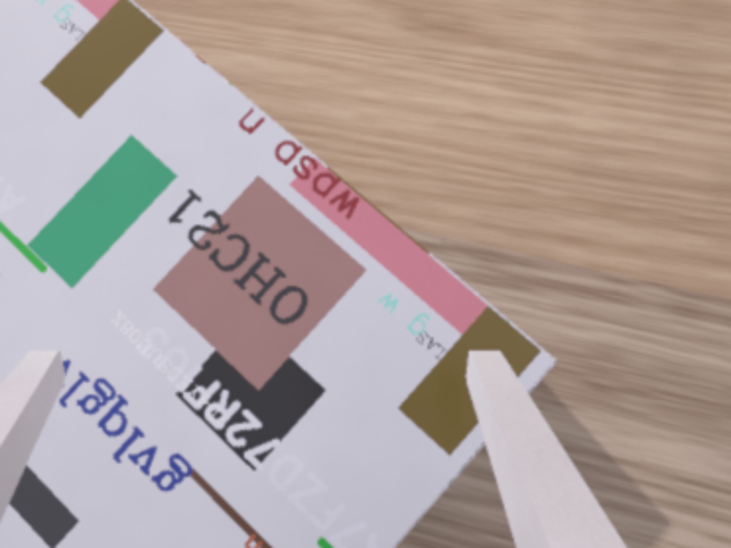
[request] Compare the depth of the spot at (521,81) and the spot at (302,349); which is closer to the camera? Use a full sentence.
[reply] When the spot at (521,81) and the spot at (302,349) are compared by distance to the camera, the closer is the spot at (302,349).
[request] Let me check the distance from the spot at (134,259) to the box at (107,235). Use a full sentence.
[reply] The 3D distance between the spot at (134,259) and the box at (107,235) comes to 1.1 cm.
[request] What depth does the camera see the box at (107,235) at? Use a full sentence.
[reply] The distance from the camera to the box at (107,235) is 20.7 cm.
